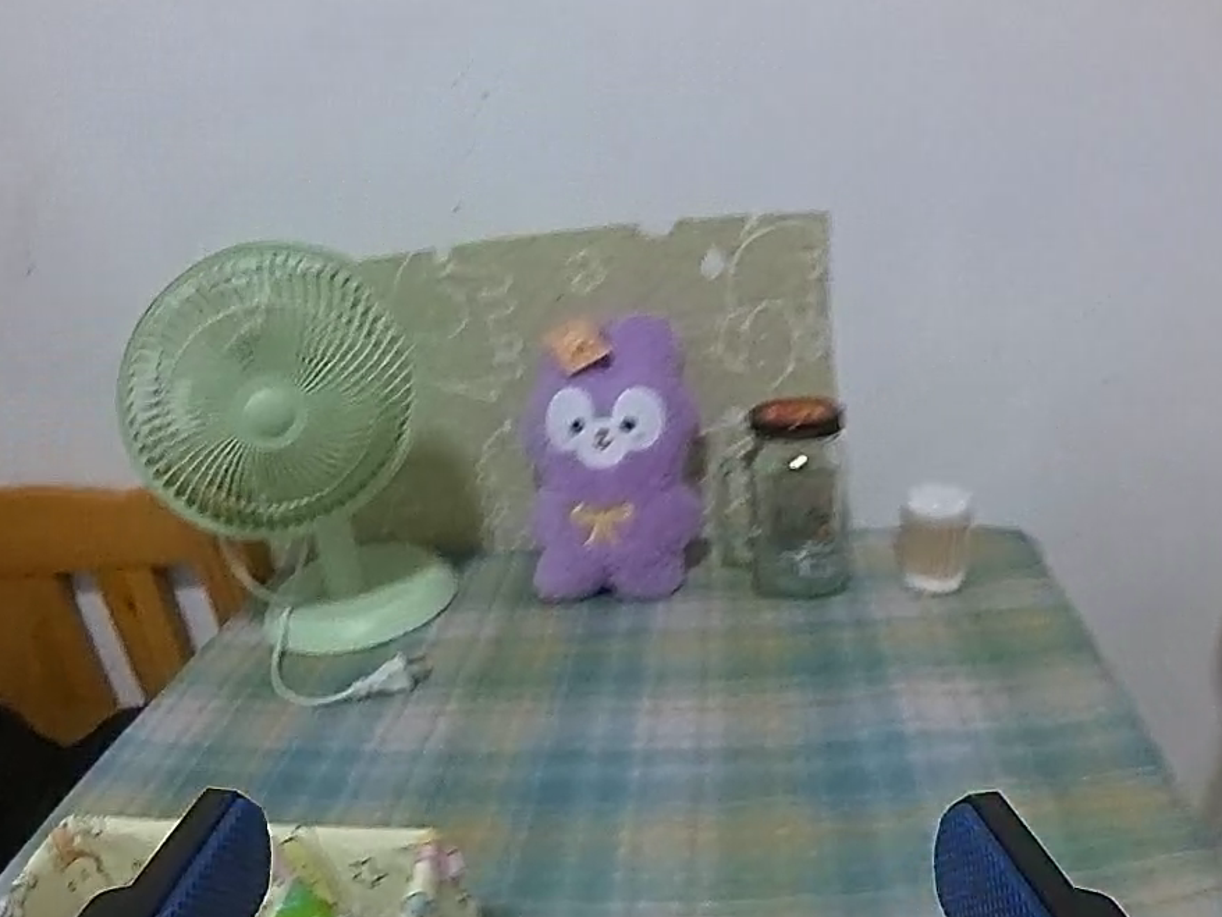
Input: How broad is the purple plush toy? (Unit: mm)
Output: 121
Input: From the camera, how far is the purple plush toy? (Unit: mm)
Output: 651
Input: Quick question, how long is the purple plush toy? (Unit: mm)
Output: 214
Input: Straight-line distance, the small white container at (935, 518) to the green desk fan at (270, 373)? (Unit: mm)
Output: 481
